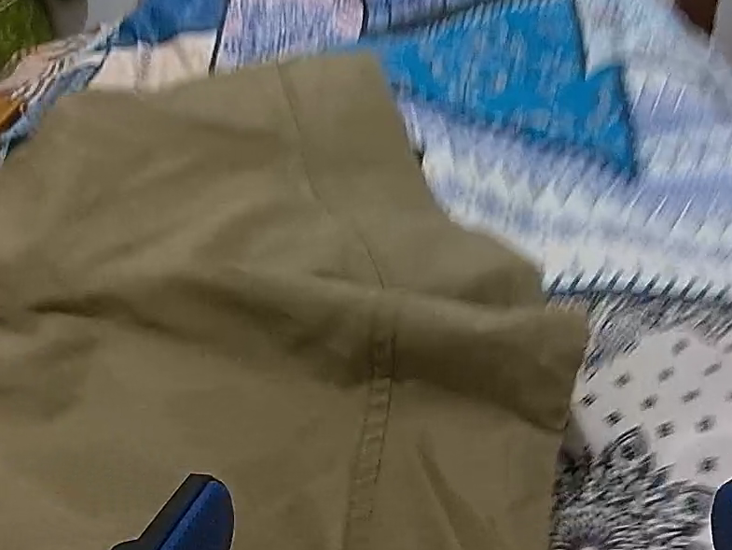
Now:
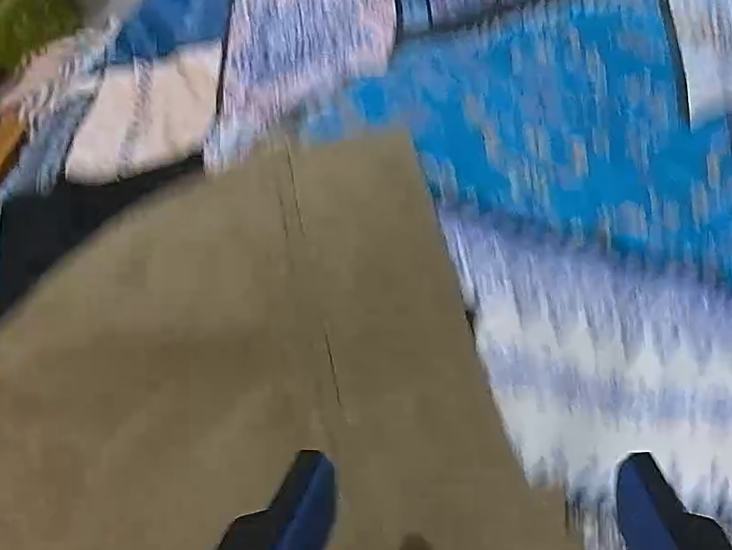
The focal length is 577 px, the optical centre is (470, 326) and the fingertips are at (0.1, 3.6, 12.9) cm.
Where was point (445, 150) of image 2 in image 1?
[403, 67]
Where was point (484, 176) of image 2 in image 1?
[431, 82]
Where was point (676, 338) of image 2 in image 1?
[573, 189]
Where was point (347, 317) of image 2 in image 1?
[328, 141]
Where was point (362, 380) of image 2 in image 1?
[337, 170]
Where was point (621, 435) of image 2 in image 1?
[531, 240]
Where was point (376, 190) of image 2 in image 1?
[353, 81]
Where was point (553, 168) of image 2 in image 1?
[481, 84]
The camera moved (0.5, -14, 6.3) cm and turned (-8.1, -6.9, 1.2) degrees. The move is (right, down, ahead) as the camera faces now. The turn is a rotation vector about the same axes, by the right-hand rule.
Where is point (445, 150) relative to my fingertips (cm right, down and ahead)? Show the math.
Same point in image 1: (403, 67)
Lens distortion: too large to triangulate
Depth ≈ 27.6 cm
Right of the camera ≈ -1.3 cm
Down from the camera ≈ -8.7 cm
Offset = (right, down, depth) − fingertips = (-1.3, -8.7, 27.6) − (0.1, 3.6, 12.9) = (-1.4, -12.3, 14.7) cm
Between the fingers? no
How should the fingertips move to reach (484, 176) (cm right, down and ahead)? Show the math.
Same point in image 1: (431, 82)
Lens distortion: too large to triangulate
Depth ≈ 27.2 cm
Right of the camera ≈ 0.7 cm
Down from the camera ≈ -7.3 cm
Offset = (right, down, depth) − fingertips = (0.7, -7.3, 27.2) − (0.1, 3.6, 12.9) = (0.6, -10.9, 14.3) cm
Between the fingers? no
